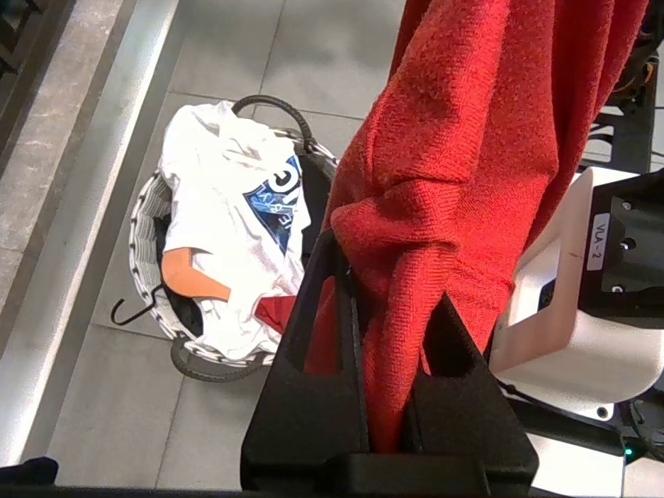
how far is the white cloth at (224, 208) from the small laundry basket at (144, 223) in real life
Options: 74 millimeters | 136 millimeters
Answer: 136 millimeters
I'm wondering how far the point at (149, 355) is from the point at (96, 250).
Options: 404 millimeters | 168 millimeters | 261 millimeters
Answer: 261 millimeters
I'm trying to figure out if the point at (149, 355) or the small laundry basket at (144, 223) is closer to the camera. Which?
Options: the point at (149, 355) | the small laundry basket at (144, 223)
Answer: the small laundry basket at (144, 223)
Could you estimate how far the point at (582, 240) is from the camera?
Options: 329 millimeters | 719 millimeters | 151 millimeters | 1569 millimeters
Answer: 329 millimeters
